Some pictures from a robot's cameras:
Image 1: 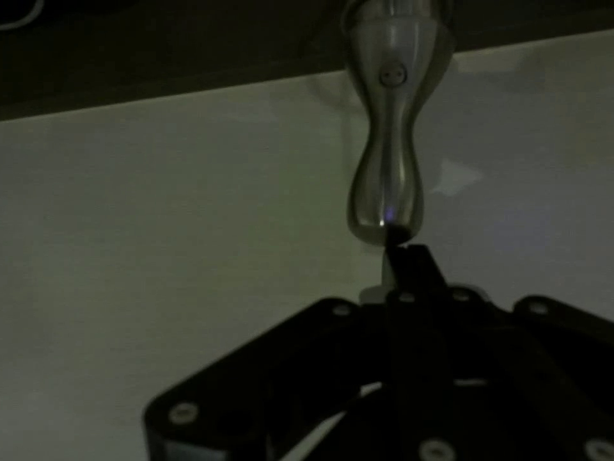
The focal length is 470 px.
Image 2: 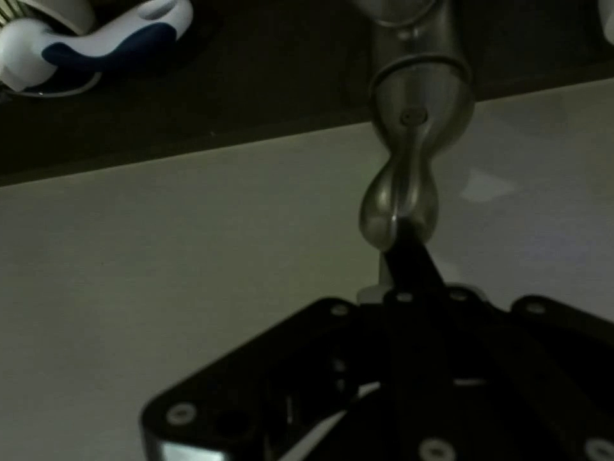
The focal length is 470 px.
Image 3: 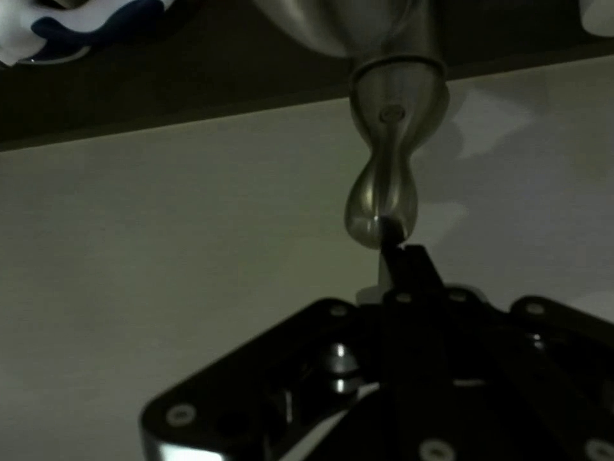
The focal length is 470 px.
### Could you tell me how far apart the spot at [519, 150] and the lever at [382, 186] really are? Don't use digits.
Seventeen centimetres

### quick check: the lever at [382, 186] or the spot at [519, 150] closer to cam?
The lever at [382, 186]

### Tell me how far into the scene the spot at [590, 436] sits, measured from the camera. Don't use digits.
Seven centimetres

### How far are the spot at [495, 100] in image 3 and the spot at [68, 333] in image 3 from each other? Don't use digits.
Thirty-nine centimetres

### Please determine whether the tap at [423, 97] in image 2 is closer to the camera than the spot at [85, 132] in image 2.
Yes

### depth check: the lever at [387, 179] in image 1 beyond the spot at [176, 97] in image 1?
No

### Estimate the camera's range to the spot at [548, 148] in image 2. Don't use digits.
Thirty centimetres

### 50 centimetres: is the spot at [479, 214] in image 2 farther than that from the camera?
No

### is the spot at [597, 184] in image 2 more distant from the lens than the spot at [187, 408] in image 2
Yes

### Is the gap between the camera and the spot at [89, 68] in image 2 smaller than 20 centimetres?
No

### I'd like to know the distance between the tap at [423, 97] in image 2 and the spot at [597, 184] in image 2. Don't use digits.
Sixteen centimetres

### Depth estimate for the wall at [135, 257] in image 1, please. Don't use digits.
Thirty-three centimetres

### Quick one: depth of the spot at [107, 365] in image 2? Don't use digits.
Thirty-six centimetres

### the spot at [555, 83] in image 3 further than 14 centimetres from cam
Yes

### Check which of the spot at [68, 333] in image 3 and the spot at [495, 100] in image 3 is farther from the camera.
The spot at [68, 333] in image 3

